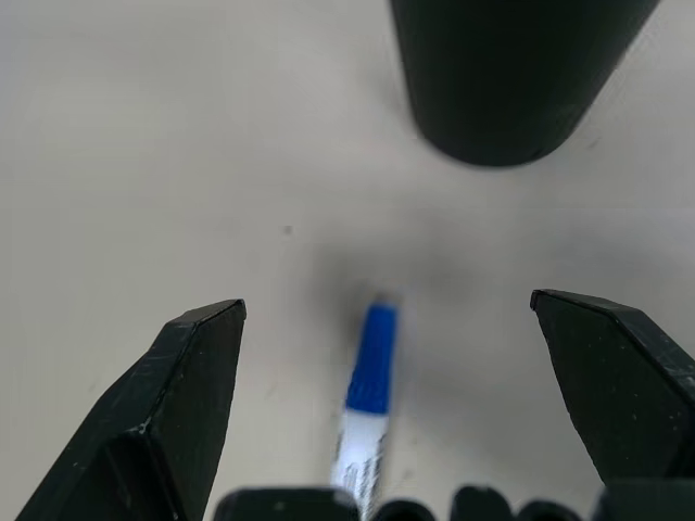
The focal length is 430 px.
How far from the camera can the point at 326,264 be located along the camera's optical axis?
0.154 m

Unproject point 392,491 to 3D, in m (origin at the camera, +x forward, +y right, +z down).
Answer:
(0.132, 0.014, 0.071)

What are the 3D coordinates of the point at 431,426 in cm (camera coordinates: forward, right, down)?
(13.4, 2.7, 5.2)

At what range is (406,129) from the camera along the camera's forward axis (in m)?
0.163

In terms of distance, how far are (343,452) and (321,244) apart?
0.070 meters

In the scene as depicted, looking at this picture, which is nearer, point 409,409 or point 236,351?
point 236,351

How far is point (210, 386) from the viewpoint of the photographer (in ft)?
0.252

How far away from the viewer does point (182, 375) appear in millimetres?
66

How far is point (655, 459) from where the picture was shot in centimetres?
6.4

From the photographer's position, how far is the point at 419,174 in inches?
6.22

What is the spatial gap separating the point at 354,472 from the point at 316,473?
0.056ft

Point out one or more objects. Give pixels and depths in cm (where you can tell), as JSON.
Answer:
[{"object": "black cup", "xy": [512, 76]}, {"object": "marker", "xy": [369, 373], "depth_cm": 13.4}]

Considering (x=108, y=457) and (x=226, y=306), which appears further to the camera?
(x=226, y=306)

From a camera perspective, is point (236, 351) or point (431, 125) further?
point (431, 125)

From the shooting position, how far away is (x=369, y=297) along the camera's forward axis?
149mm

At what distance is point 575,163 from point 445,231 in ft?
0.167

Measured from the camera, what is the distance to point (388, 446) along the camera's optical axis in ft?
0.447

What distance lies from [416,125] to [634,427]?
12.4cm
